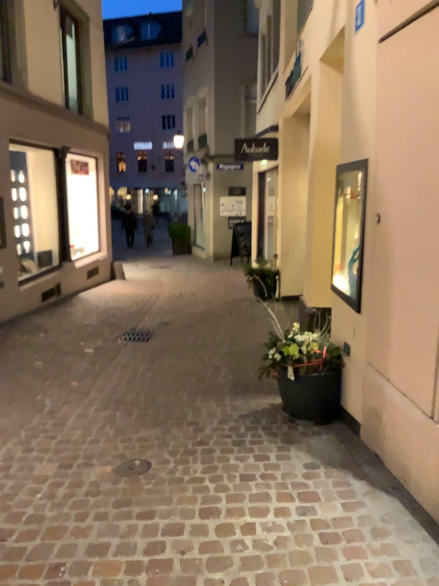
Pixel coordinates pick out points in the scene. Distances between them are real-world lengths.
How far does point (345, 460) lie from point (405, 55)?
208 centimetres

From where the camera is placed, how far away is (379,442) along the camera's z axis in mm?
2672

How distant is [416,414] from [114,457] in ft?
5.46

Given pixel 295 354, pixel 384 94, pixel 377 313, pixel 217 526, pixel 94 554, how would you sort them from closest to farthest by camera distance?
pixel 94 554
pixel 217 526
pixel 384 94
pixel 377 313
pixel 295 354

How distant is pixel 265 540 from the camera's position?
80.4 inches

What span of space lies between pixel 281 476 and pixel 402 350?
90 cm

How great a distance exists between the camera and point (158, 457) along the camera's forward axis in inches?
111

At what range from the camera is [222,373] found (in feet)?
14.5

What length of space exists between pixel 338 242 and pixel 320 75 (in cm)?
120

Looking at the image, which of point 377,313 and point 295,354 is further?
point 295,354

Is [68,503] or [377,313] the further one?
[377,313]

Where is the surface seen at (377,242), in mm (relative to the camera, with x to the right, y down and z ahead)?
(863, -238, 2666)

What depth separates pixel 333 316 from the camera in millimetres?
3580

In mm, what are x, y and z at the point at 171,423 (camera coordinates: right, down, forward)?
(-317, 920, 3299)

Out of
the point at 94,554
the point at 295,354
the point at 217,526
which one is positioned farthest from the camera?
the point at 295,354

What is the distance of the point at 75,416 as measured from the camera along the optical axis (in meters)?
3.44

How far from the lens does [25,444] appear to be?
3023mm

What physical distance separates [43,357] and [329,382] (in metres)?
2.97

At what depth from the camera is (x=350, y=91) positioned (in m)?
3.21

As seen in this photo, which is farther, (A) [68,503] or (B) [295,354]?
(B) [295,354]

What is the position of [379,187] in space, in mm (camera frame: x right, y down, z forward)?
(854, -524, 2602)

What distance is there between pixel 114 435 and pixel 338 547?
1641 mm

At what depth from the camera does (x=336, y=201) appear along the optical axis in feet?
11.5
